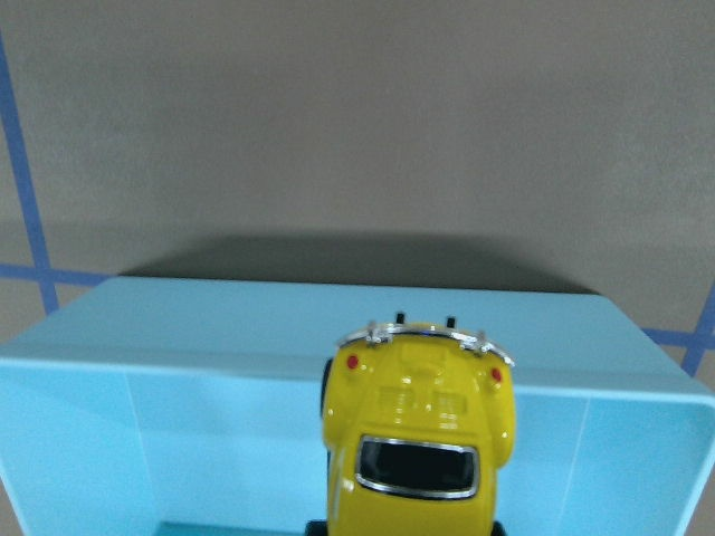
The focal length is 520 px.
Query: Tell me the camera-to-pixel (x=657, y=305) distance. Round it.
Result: 11 inches
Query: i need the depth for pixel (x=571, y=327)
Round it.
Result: 10 inches
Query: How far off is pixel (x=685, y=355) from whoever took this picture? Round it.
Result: 12 inches
